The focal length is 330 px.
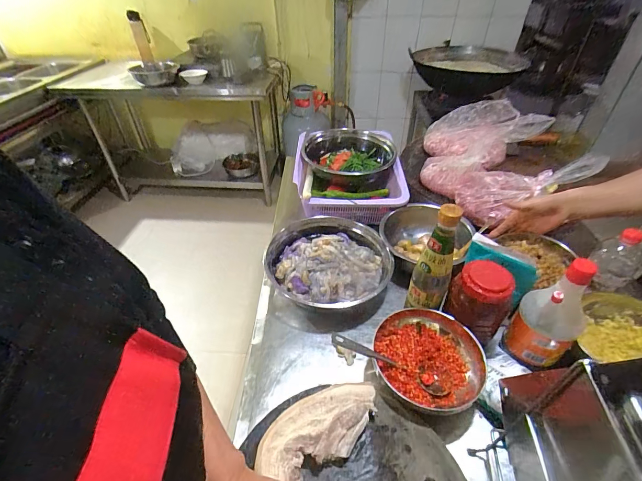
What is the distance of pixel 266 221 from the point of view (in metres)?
2.151

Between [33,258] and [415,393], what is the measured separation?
1.601 ft

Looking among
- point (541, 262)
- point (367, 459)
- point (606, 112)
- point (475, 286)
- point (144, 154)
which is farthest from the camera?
point (144, 154)

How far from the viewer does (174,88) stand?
1.781 metres

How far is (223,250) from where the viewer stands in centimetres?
200.5

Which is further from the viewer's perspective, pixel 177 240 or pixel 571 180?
pixel 177 240

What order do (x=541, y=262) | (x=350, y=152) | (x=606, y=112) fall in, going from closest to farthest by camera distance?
(x=541, y=262), (x=350, y=152), (x=606, y=112)

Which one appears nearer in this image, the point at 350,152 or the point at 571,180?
the point at 571,180

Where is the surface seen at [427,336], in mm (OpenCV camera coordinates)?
(184, 166, 575)

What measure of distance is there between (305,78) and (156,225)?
1.611 m

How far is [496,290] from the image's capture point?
0.499 meters

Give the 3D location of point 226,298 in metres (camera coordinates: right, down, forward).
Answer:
(-0.499, 0.307, 1.747)

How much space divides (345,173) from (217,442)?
65.3 cm

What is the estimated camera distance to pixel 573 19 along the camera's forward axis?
1.841m

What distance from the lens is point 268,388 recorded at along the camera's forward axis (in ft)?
1.789

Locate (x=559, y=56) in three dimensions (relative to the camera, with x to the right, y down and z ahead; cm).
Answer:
(145.2, -112.4, 202.2)

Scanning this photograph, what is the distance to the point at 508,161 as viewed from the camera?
3.175 ft

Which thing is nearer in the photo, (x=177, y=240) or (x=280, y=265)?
(x=280, y=265)

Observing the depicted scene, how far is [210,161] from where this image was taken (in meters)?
2.223

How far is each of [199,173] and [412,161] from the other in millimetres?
1611

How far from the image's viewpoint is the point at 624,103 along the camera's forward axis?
1.933m

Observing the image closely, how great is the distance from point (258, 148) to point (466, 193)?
5.423 feet

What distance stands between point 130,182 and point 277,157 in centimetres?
104.3
